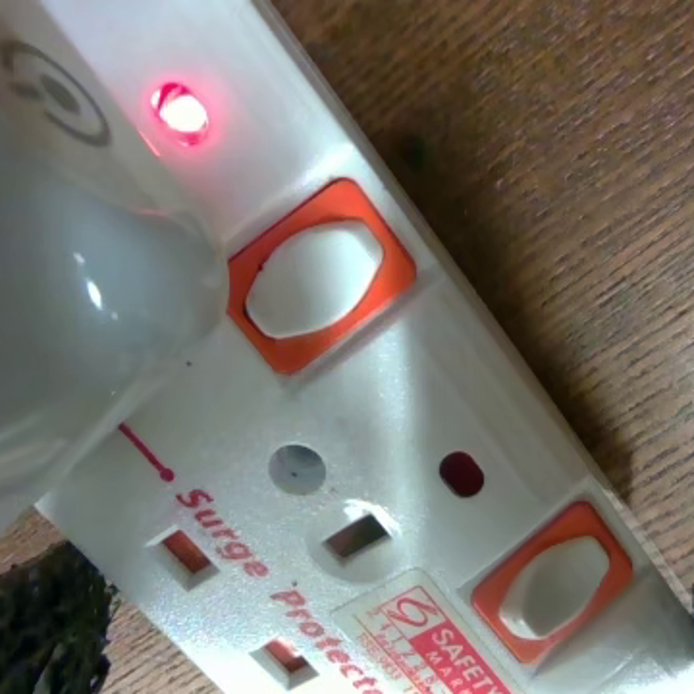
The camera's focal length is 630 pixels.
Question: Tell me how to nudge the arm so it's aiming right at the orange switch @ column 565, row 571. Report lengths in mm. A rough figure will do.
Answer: Right 22 millimeters; up 6 millimeters.

